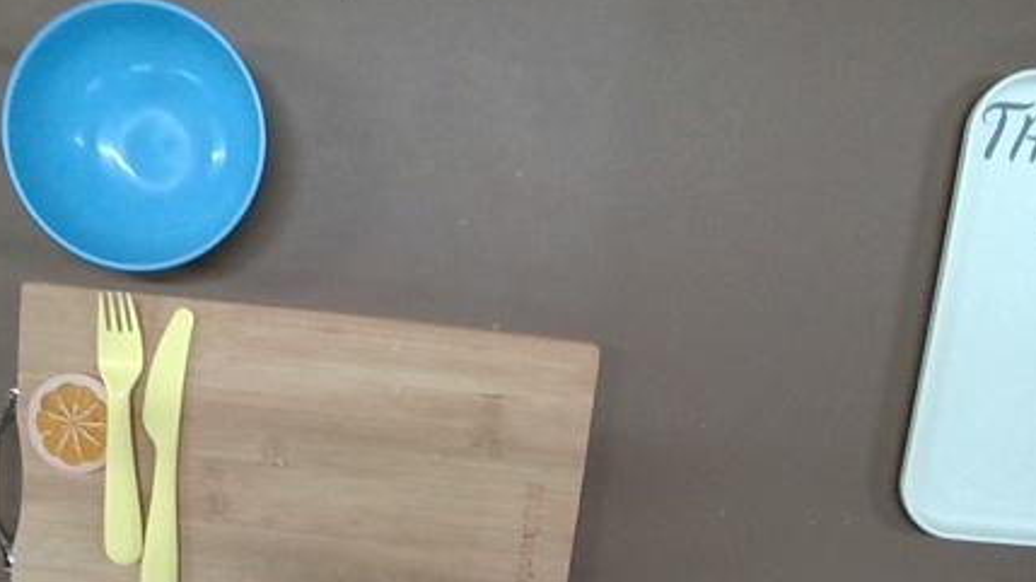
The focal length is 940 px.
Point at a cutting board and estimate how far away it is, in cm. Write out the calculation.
Location: (382, 469)
Edge pixels: (23, 471), (573, 543)
Size in the image = √((573 − 23)² + (543 − 471)²) = 555 px
Real size ≈ 32.6 cm
Distance from the camera = focal length × real size ÷ size in the image = 940 × 32.6 ÷ 555 = 55.2 cm
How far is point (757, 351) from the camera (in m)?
0.542
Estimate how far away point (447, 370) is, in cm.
53.4
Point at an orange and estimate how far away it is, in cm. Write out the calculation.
Location: (66, 414)
Edge pixels: (66, 373), (66, 469)
Size in the image = 469 − 373 = 96 px
Real size ≈ 5.6 cm
Distance from the camera = focal length × real size ÷ size in the image = 940 × 5.6 ÷ 96 = 54.8 cm
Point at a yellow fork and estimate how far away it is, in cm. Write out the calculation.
Location: (119, 336)
Edge pixels: (120, 293), (120, 563)
Size in the image = 563 − 293 = 270 px
Real size ≈ 15.8 cm
Distance from the camera = focal length × real size ÷ size in the image = 940 × 15.8 ÷ 270 = 55.0 cm
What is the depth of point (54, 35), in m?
0.466
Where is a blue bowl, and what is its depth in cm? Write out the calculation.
Location: (136, 129)
Edge pixels: (3, 132), (264, 132)
Size in the image = 264 − 3 = 261 px
Real size ≈ 13.3 cm
Distance from the camera = focal length × real size ÷ size in the image = 940 × 13.3 ÷ 261 = 47.9 cm
